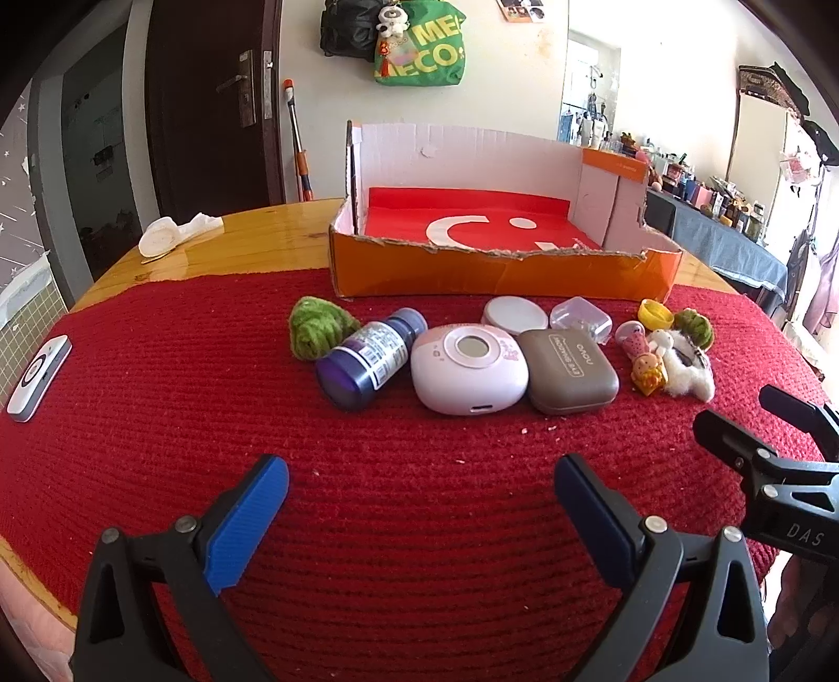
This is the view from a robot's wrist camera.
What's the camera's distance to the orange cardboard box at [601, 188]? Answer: Somewhere near 30.8 cm.
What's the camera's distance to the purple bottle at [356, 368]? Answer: Somewhere near 13.6 cm.
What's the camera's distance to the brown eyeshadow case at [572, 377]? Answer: Somewhere near 14.5 cm.
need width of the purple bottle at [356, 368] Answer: Around 2.7 cm, I'd say.
